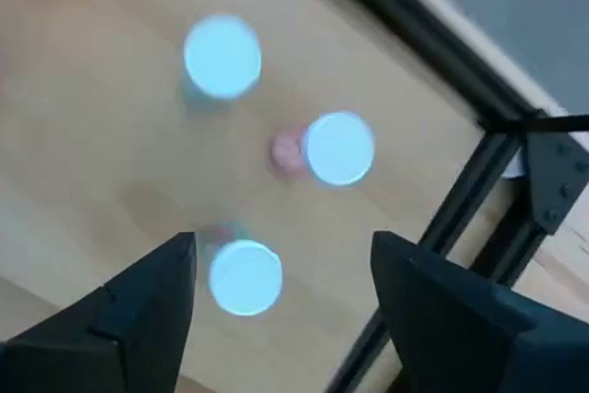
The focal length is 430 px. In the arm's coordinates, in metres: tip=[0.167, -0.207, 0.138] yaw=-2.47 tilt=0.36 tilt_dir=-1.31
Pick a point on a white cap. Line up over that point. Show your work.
White cap: pixel (247, 267)
Going straight down, the gripper lands at: (250, 221)
Error right in the image: about -0.008 m
Error up in the image: about -0.009 m
Image right, in the arm's axes = (cos(yaw), sin(yaw)) = (cos(-2.47), sin(-2.47)) = (-0.783, -0.622)
Image up, in the arm's axes = (-sin(yaw), cos(yaw)) = (0.622, -0.783)
Move = error right * image right + error up * image up = -0.008 * (-0.783, -0.622) + (-0.009) * (0.622, -0.783) = (0.001, 0.012) m
Goal = tip + move = (0.167, -0.207) + (0.001, 0.012) = (0.168, -0.195) m
Distance to move = sqrt(0.001^2 + 0.012^2) = 0.012 m
Lined up before moving (within 0.02 m)? 0.012 < 0.02, so yes
